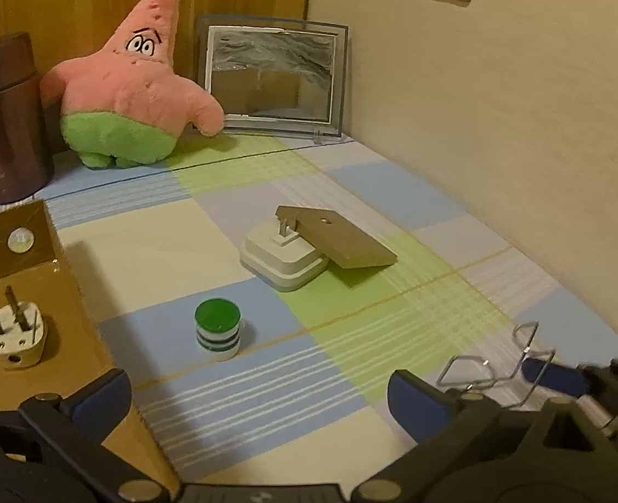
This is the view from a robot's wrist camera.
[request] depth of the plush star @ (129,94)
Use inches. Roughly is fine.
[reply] Approx. 16 in
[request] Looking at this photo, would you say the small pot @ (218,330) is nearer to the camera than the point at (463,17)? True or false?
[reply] True
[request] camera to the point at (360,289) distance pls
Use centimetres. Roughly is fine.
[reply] Approx. 35 cm
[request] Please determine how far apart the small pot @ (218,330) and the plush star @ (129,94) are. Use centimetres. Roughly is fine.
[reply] Approx. 30 cm
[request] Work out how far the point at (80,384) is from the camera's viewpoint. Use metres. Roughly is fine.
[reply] Approx. 0.23 m
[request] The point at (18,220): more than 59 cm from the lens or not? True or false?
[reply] False
